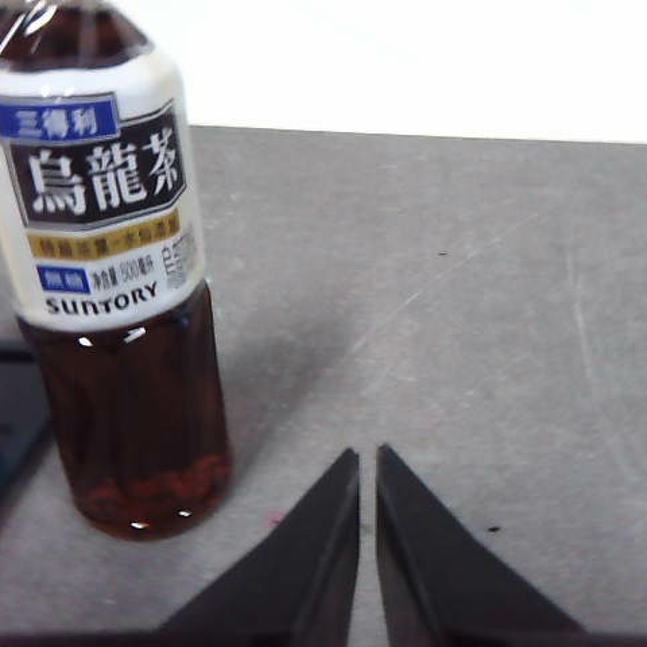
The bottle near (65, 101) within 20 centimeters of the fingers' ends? Yes.
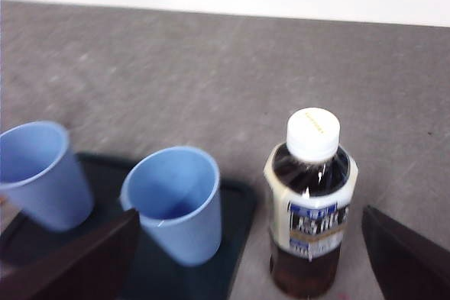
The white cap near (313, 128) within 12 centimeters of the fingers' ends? Yes.
